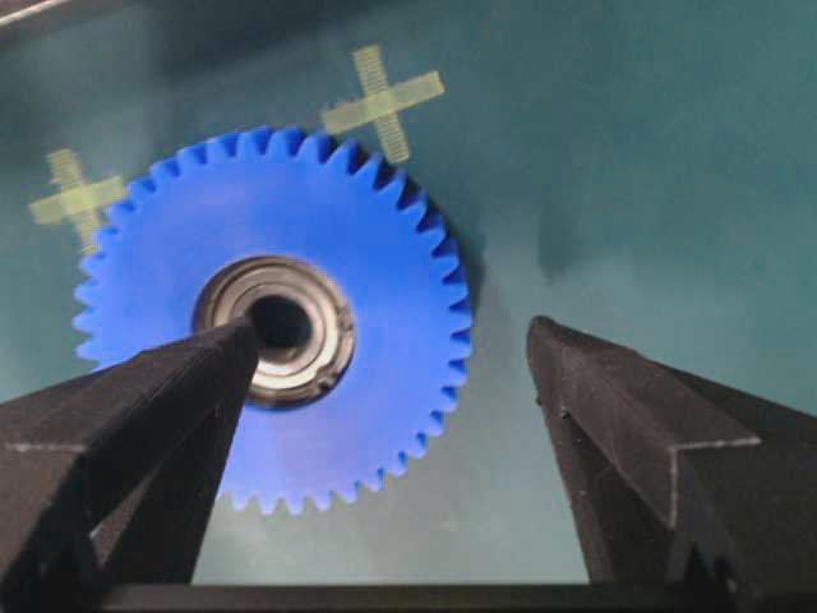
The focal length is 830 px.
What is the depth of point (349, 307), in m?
0.175
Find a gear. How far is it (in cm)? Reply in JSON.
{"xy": [276, 211], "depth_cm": 16.8}
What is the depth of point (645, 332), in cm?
19.4
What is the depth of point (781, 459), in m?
0.087
